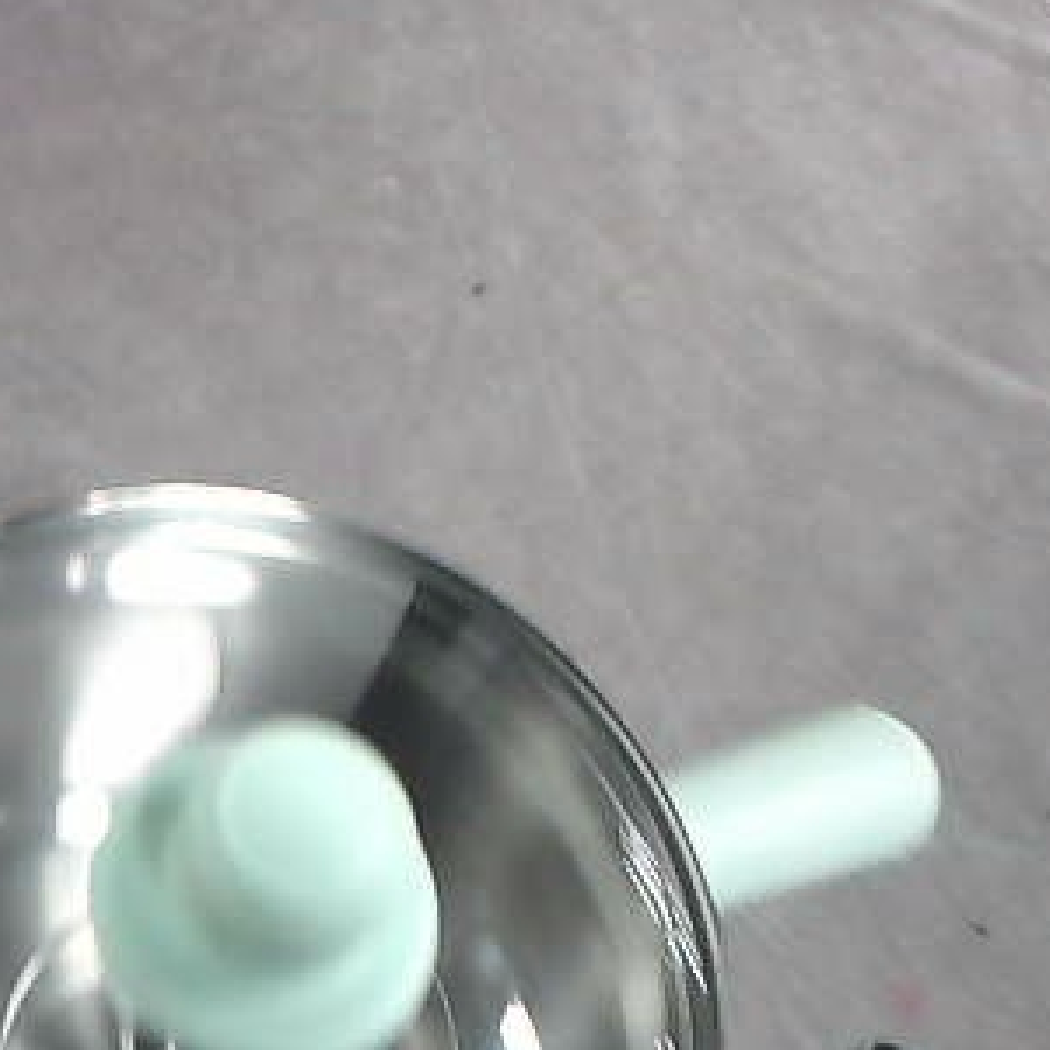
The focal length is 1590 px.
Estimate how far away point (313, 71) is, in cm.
55.7
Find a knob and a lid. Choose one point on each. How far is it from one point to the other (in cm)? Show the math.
Knob: pixel (257, 897), depth ≈ 19.9 cm
Lid: pixel (197, 1002), depth ≈ 20.9 cm
Difference across the image ≈ 1.7 cm
Depth difference = 20.9 − 19.9 = 1.0 cm
Distance = √(difference across the image² + depth difference²) = √(1.7² + 1.0²) = 2.0 cm
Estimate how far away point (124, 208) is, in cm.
50.0
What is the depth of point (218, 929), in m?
0.20
